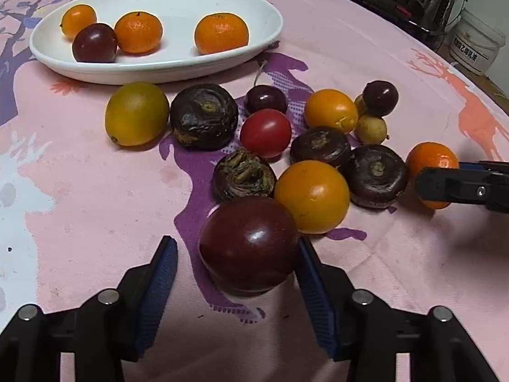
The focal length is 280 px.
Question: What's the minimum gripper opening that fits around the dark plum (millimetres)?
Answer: 41 mm.

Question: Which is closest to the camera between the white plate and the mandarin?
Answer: The mandarin.

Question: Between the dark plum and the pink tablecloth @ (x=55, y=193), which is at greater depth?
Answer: The pink tablecloth.

